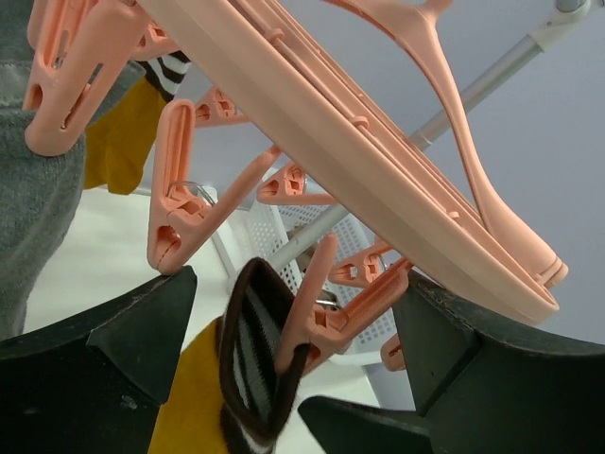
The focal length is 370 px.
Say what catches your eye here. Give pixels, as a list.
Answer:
- ring (378,161)
- cuff (250,355)

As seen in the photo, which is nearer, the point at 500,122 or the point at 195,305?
the point at 195,305

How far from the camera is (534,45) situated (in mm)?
311

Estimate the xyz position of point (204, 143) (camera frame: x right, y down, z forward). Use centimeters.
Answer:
(-14.8, -13.1, 54.3)

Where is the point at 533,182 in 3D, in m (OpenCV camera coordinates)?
(0.367, -0.081, 0.589)

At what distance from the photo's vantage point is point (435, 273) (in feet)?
0.39

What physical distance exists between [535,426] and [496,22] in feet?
2.18

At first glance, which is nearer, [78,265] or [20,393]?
[20,393]

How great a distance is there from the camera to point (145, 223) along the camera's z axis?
0.52 meters

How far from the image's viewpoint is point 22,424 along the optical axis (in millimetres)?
63

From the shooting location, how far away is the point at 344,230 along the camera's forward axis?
0.76 m

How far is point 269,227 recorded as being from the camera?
1.956ft

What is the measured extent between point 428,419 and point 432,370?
0.02 metres

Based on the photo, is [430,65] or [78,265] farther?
[78,265]

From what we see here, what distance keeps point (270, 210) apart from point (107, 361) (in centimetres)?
51.8

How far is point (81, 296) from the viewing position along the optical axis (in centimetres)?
39.9

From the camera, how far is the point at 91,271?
0.42 metres

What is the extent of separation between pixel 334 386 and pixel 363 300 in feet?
1.71
